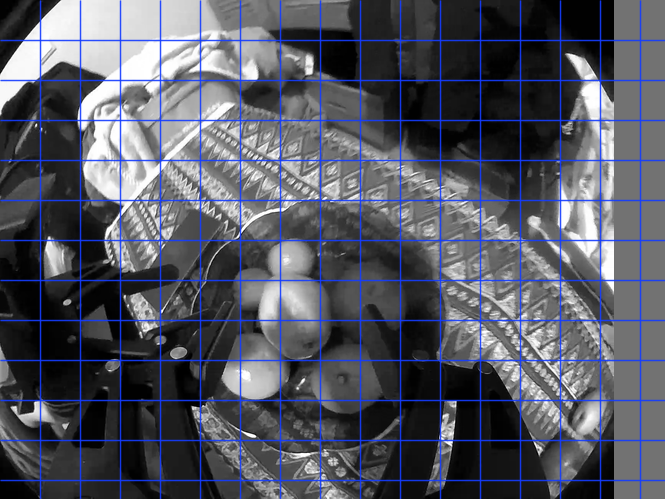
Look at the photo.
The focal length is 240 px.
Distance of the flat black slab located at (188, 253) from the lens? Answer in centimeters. 30.9 centimetres
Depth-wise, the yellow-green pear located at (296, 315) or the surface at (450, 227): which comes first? the yellow-green pear located at (296, 315)
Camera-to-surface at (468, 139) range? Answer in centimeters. 51.3 centimetres
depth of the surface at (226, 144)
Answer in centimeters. 37.0 centimetres
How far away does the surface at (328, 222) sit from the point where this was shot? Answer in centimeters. 27.4 centimetres
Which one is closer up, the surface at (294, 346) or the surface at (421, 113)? the surface at (294, 346)
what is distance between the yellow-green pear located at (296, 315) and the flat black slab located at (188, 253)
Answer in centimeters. 20.5 centimetres
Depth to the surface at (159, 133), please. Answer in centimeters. 38.8 centimetres
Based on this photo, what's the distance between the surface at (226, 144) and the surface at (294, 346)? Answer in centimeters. 34.3 centimetres
